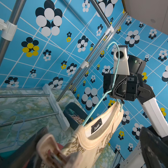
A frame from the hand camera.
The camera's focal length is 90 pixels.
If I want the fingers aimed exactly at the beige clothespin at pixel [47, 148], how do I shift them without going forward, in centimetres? left by 4.1 cm / down by 0.4 cm
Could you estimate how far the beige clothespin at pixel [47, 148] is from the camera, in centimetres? 8.6 cm
